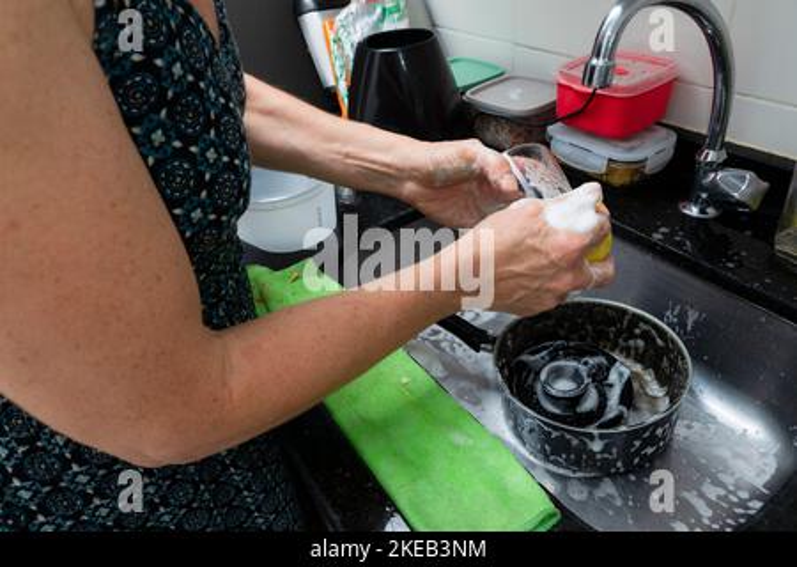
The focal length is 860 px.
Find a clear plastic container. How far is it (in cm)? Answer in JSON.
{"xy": [615, 153], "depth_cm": 98.9}
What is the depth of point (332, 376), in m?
0.64
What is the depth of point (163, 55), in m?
0.60
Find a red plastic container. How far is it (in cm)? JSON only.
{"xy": [620, 98], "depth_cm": 94.2}
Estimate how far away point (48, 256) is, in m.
0.52
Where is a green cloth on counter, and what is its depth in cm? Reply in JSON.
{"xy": [418, 436], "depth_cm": 73.7}
